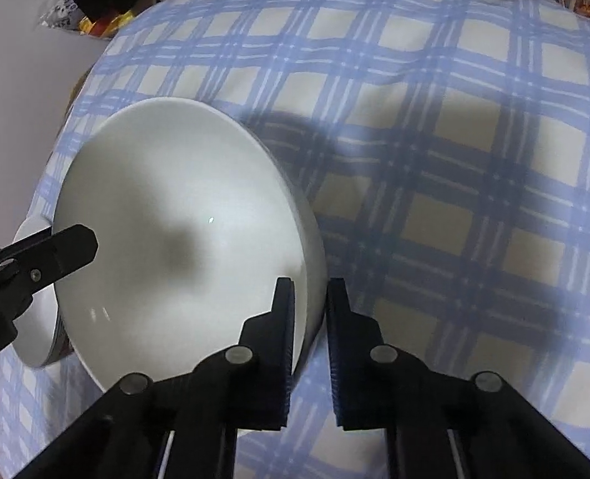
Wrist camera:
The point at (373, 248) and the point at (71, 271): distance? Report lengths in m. roughly 0.136m
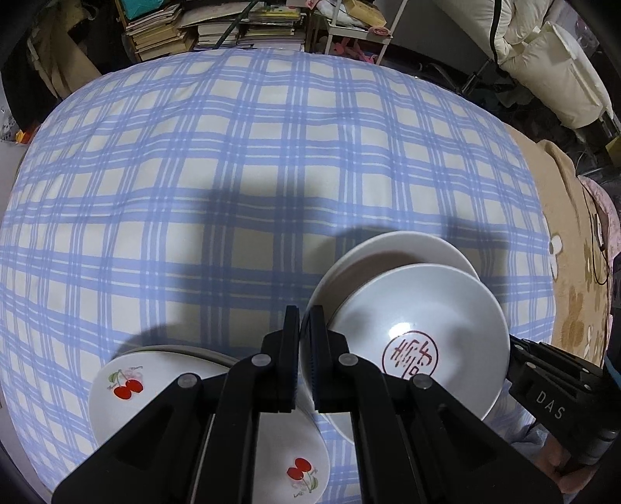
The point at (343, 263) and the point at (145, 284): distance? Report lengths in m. roughly 0.141m
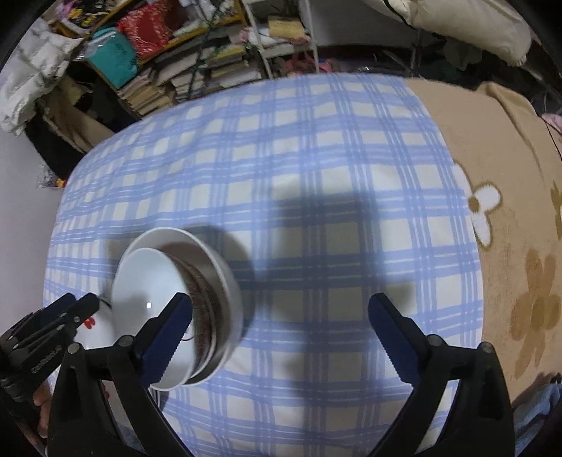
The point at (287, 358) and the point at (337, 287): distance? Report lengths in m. roughly 0.076m
